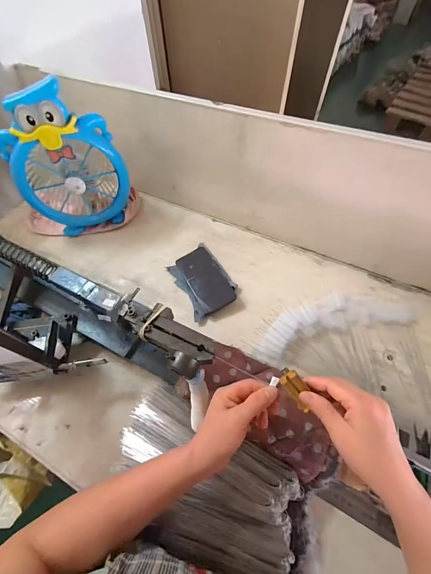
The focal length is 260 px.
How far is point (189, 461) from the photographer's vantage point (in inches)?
11.67

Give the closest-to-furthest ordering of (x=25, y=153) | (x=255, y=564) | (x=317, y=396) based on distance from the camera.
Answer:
(x=317, y=396) → (x=255, y=564) → (x=25, y=153)

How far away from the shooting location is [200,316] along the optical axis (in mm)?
537

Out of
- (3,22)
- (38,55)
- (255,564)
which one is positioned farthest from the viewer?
(38,55)

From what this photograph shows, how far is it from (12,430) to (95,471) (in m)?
0.17

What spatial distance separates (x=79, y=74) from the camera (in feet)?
2.51

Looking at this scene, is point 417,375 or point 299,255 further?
point 299,255

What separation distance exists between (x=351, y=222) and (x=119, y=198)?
0.53 m

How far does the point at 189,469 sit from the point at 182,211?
581mm

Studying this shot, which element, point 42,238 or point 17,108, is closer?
point 17,108

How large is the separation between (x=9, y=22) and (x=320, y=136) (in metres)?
0.75

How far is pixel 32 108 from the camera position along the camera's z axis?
46.0cm

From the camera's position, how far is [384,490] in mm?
242

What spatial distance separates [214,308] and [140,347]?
16.5 cm

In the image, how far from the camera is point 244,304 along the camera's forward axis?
563 millimetres

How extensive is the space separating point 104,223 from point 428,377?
2.590 ft

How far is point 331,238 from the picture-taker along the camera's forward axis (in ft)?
1.89

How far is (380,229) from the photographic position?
1.655 ft

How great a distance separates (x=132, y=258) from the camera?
63.4 centimetres

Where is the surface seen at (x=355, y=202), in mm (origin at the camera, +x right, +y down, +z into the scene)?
(253, -152, 473)

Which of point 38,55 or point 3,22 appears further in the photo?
point 38,55

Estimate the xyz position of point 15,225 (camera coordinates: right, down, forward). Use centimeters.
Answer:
(-54.9, -16.9, 71.8)

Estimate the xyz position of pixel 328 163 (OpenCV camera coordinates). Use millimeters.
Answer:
(199, -217, 458)
